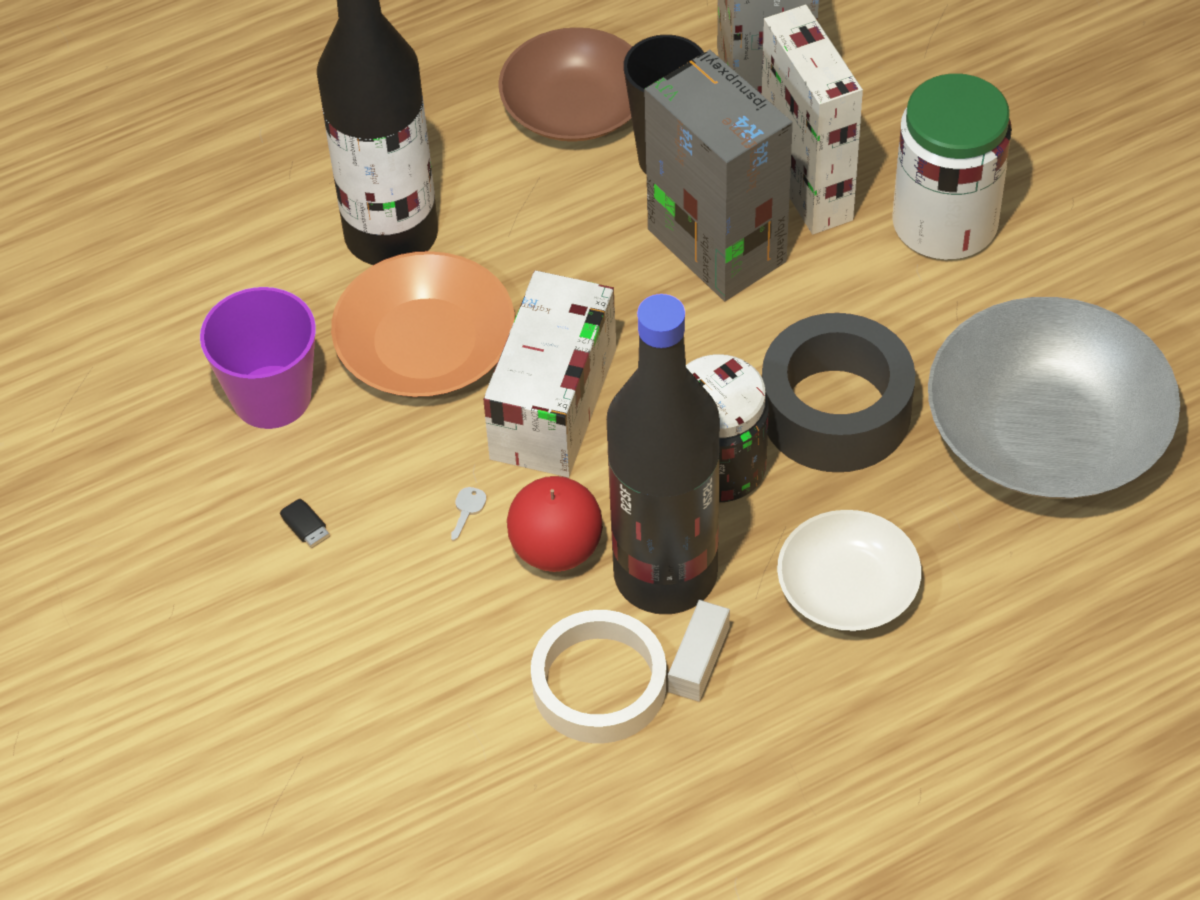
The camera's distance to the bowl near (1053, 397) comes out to 201 centimeters.
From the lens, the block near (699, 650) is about 187 centimeters away.
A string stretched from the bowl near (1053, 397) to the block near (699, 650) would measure 36 centimeters.
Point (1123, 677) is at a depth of 188 centimeters.
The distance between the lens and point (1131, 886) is 178 centimeters.
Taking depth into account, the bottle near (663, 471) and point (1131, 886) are 42 centimeters apart.
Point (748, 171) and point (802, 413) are 18 centimeters apart.
